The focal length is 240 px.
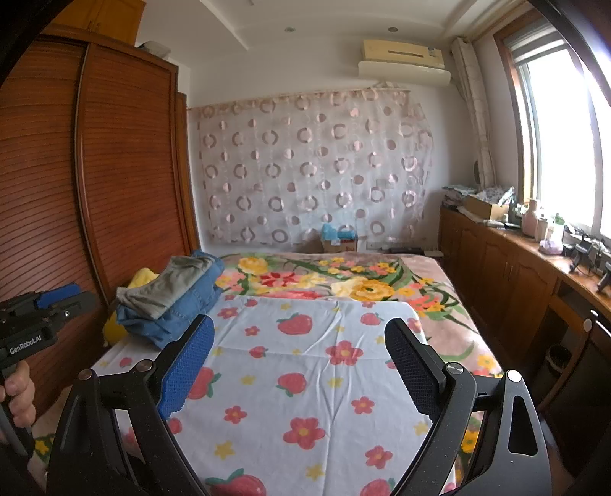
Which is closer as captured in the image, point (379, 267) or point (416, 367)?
point (416, 367)

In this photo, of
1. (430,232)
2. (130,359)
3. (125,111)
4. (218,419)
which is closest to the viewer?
(218,419)

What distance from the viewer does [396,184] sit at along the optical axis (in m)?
1.921

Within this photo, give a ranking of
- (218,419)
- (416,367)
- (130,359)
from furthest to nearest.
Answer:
(130,359) > (218,419) > (416,367)

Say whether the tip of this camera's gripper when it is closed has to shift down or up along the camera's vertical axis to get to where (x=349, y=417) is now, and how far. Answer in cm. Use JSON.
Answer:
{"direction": "down", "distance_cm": 20.0}

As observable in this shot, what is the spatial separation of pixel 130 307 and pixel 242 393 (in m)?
0.309

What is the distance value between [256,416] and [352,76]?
2361mm

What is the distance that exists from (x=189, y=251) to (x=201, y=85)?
1810 mm

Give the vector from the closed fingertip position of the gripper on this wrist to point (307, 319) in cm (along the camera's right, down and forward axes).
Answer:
(1.8, 11.3, 38.3)

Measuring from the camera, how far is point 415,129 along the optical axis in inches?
67.73

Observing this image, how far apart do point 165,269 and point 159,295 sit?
0.122m

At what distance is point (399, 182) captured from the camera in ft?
6.259

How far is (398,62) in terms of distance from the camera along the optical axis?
4.446ft

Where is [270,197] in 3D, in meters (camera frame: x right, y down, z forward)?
(-0.269, -0.525, 2.154)

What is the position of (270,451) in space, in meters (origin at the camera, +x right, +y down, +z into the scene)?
(-0.037, 0.260, 0.225)

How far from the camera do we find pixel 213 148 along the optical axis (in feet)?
6.703

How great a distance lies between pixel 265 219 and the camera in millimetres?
2238

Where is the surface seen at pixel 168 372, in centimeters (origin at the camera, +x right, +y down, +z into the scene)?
(-4.8, 4.4, 6.9)

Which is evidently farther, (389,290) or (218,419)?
(389,290)

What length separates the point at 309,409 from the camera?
0.291 meters

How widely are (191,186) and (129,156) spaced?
1.399 m

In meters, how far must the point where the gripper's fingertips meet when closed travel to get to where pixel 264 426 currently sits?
0.254

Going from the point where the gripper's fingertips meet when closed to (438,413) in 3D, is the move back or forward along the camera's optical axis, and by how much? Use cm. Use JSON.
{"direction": "back", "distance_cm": 7.3}

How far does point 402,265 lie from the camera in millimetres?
1349

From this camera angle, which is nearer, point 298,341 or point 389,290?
point 298,341

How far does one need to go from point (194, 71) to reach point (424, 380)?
288.0cm

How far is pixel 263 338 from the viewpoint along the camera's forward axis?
46.0 cm
